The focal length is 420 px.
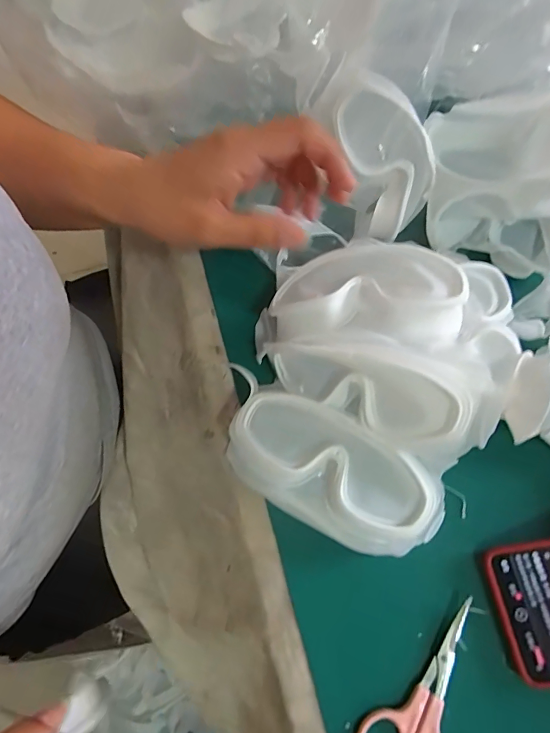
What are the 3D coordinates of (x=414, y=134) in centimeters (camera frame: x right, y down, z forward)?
(9.8, -16.3, 29.8)

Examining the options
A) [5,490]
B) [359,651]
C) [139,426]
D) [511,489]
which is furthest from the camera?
[139,426]

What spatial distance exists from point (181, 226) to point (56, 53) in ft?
0.700

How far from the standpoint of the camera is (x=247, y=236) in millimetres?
257

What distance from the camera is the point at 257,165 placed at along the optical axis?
24.6cm

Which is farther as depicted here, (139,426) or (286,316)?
(139,426)

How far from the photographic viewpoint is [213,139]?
0.804 feet

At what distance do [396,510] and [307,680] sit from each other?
0.118 meters

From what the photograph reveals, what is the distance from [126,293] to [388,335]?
0.255m

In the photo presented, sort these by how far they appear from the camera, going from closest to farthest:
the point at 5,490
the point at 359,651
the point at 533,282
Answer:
the point at 5,490, the point at 359,651, the point at 533,282

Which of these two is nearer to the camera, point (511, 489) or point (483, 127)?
point (511, 489)

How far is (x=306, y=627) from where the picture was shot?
0.277 m

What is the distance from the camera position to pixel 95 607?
44.9cm

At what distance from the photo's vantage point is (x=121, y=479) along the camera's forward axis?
1.246 feet

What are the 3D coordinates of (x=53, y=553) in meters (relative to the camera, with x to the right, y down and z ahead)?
(-0.176, 0.148, 0.337)

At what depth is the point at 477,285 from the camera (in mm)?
306

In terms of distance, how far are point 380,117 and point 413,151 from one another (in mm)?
34

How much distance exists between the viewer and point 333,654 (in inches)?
10.59

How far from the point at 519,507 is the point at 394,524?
3.92 inches

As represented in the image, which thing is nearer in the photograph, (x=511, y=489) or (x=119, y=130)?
(x=511, y=489)

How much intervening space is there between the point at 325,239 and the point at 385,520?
0.665 feet

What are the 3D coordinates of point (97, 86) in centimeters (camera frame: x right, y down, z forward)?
(-14.1, -22.3, 33.7)

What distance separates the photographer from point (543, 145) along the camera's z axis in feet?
1.055
